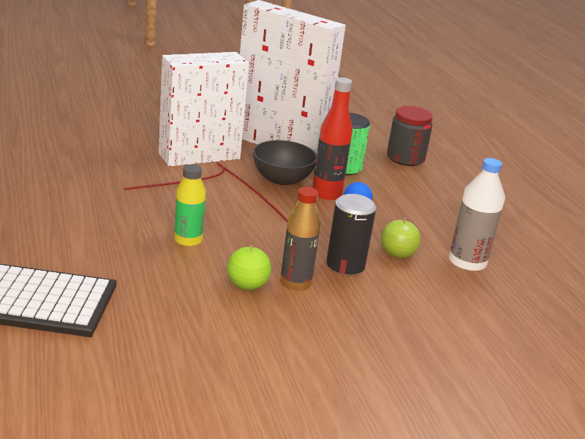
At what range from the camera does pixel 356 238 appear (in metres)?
1.326

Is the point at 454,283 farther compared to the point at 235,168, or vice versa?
the point at 235,168

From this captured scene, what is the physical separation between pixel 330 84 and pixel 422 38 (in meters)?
1.070

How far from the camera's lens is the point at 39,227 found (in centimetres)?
138.9

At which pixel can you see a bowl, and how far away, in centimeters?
[284, 158], 168.1 centimeters

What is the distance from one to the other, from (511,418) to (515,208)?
635mm

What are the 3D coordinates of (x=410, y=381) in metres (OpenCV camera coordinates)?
(0.164, 0.224, 1.148)

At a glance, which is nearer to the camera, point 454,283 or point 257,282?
point 257,282

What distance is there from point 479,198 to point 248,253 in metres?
0.395

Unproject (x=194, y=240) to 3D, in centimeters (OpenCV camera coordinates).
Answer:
(-16.5, 3.5, 138.8)

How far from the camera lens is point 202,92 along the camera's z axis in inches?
62.58

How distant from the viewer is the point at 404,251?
1.400 metres

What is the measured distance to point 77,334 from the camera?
3.774 feet

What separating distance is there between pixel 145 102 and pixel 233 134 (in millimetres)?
344

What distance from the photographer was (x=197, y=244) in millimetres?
1396

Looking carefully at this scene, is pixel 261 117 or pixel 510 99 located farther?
pixel 510 99

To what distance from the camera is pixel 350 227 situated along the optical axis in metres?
1.316

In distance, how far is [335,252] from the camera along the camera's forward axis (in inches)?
53.15
